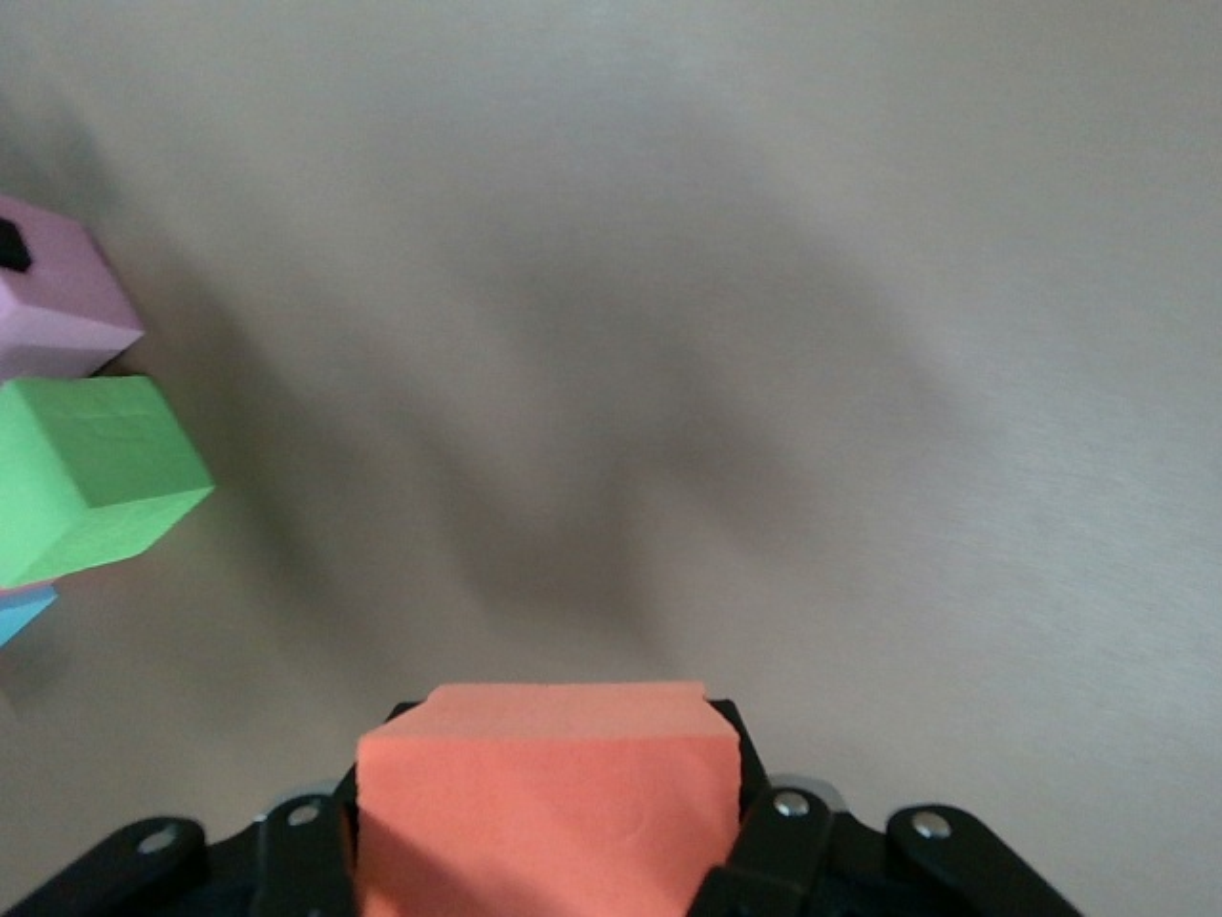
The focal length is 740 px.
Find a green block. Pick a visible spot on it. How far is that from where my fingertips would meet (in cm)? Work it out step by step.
Where the fingertips would meet: pixel (566, 730), depth ~ 16.4 cm
Green block: pixel (96, 469), depth ~ 28.7 cm
Forward = object depth - fingertip depth = 28.7 - 16.4 = 12.3 cm
Right of the fingertips ~ -19.3 cm
Down from the fingertips ~ -5.7 cm
Total distance = sqrt(forward**2 + right**2 + down**2) = sqrt(12.3**2 + (-19.3)**2 + (-5.7)**2) = 23.6 cm
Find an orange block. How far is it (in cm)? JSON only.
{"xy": [545, 791], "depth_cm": 11.6}
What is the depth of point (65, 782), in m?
0.378
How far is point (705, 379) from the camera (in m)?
0.253
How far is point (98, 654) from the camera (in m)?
0.360
